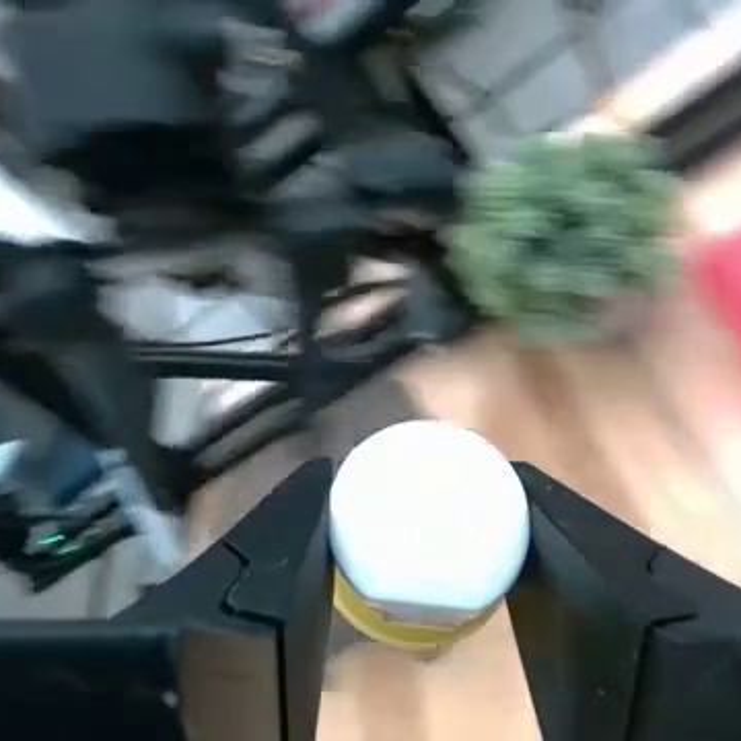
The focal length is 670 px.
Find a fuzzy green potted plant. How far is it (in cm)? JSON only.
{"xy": [562, 256], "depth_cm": 40.8}
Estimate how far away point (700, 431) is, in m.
0.403
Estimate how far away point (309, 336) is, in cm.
22.5
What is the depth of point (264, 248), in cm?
22.8
